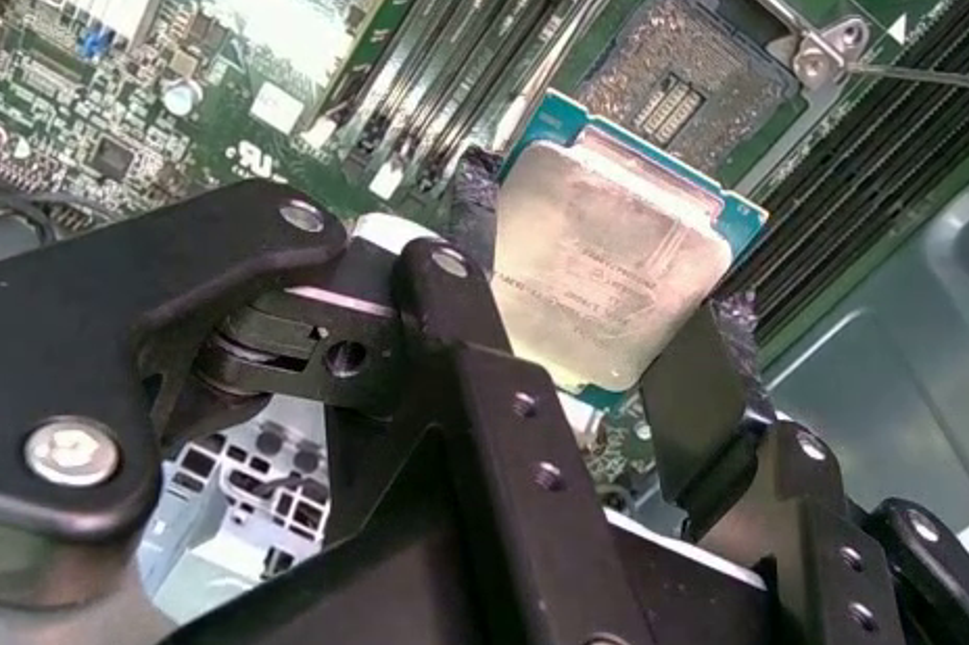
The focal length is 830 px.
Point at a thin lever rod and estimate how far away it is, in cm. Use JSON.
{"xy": [965, 80], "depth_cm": 23.3}
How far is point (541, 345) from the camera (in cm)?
15.4
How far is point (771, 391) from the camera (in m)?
0.291
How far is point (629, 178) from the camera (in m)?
0.139
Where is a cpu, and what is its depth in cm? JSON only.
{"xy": [610, 270], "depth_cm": 14.5}
